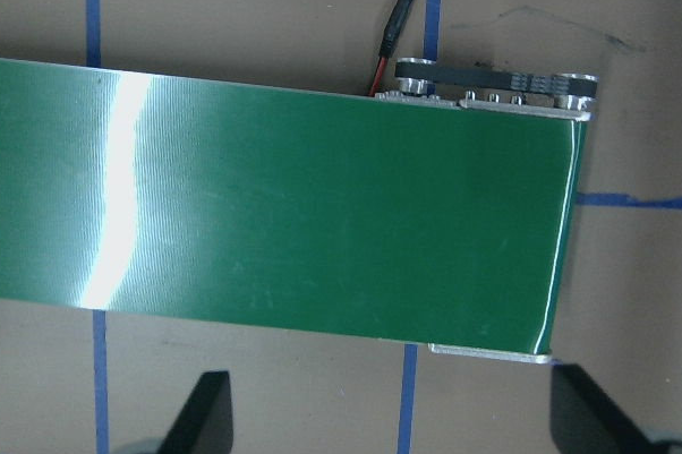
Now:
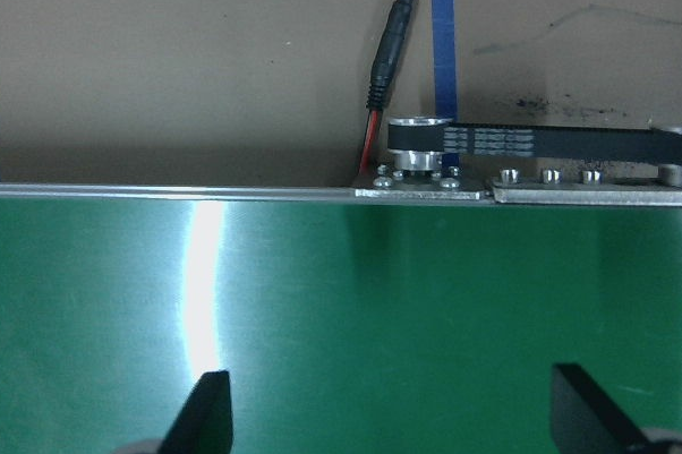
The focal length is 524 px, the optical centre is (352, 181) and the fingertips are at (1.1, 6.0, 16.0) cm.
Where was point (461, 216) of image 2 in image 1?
[440, 115]
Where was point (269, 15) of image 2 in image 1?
out of view
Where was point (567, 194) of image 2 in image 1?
[503, 105]
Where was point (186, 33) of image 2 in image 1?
out of view
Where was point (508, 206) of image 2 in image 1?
[468, 110]
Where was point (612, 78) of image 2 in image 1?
[534, 53]
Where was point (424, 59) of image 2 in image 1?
[418, 28]
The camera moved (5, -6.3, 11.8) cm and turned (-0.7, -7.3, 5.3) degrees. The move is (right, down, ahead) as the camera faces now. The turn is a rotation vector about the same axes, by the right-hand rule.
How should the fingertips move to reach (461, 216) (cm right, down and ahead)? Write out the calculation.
Match in image 1: (440, 115)
Lens distortion: small
Without the rotation = (440, 115) rotated by (0.7, 7.3, -5.3) degrees = (504, 95)
Disparity in y = 95 - 216 = -121 px
Pixels from centre = 95 - 181 = -86 px
Depth = (focal length · move down - pixels from centre · move ahead) / disparity = (524 · (-6.3) - (-86) · 11.8) / (-121) = (-3301.2 - (-1014.8)) / (-121) = -2286.4 / (-121) = 18.9 cm
Right of the camera = (x - centre x) · depth / focal length = (461 - 352) · 18.9 / 524 = 3.9 cm
Down from the camera = (y - centre y) · depth / focal length = (216 - 181) · 18.9 / 524 = 1.3 cm
From the fingertips = (right, down, depth) - fingertips = (3.9, 1.3, 18.9) - (1.1, 6.0, 16.0) = (2.8, -4.7, 2.9) cm
Would the fingertips close on that exact spot? no
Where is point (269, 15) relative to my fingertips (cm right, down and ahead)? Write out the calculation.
Match in image 1: out of view, so can't triangulate
Depth by eye ≈ 25.0 cm
Right of the camera = (x - centre x) · depth / focal length = (269 - 352) · 25.0 / 524 = -4.0 cm
Down from the camera = (y - centre y) · depth / focal length = (15 - 181) · 25.0 / 524 = -7.9 cm
From the fingertips = (right, down, depth) - fingertips = (-4.0, -7.9, 25.0) - (1.1, 6.0, 16.0) = (-5.1, -13.9, 9.0) cm
Would the fingertips close on that exact spot? no
